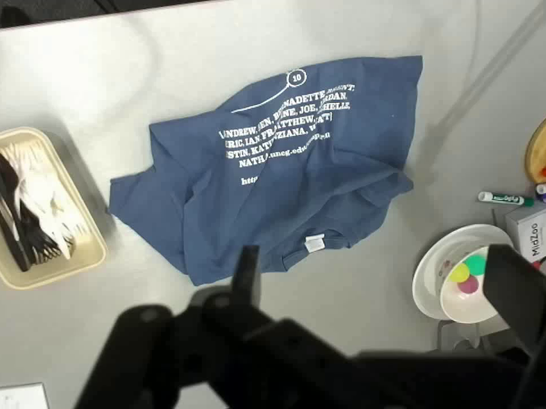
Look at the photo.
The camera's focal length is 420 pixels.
Between the surface at (104, 111) and the surface at (152, 47), how far is it?
A. 43 mm B. 114 mm C. 70 mm D. 26 mm
B
The surface at (120, 18) from the surface at (285, 108), distance?
A. 366 mm B. 253 mm
B
Looking at this photo, is the surface at (152, 47) or the surface at (323, 126) farther from where the picture was taken?
A. the surface at (323, 126) B. the surface at (152, 47)
A
Please determine whether the surface at (285, 108) is closer to the camera than the surface at (538, 117).
A. No B. Yes
B
Depth of the surface at (431, 41) from the viewer?
A. 1285 mm B. 637 mm
B
In three-dimensional space, how far apart are the surface at (538, 117) and the surface at (431, 41)?
A. 185 mm B. 84 mm C. 274 mm D. 125 mm
C
Give me the depth of the surface at (120, 18).
A. 556 mm B. 923 mm
A
From the camera, how far is the surface at (104, 111)?
A. 306 mm B. 603 mm C. 429 mm
B
